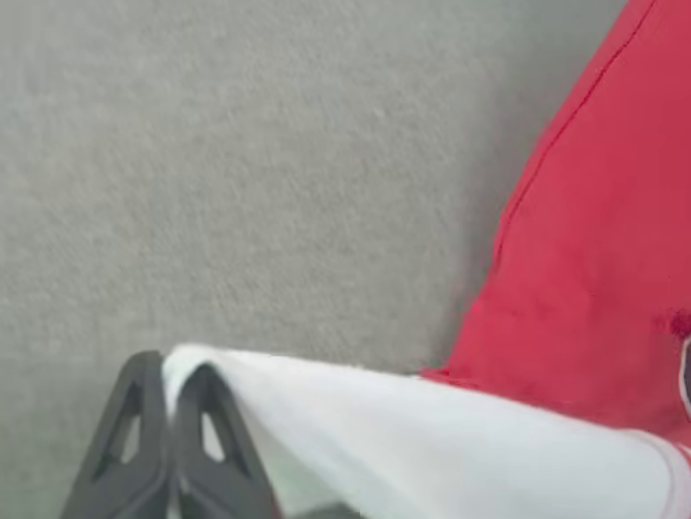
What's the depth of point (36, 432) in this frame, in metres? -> 0.183 metres
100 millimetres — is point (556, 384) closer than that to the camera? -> No
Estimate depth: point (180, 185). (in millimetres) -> 235 millimetres
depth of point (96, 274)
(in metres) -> 0.210 metres
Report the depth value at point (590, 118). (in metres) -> 0.253 metres
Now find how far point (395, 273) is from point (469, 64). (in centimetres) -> 11.1 centimetres
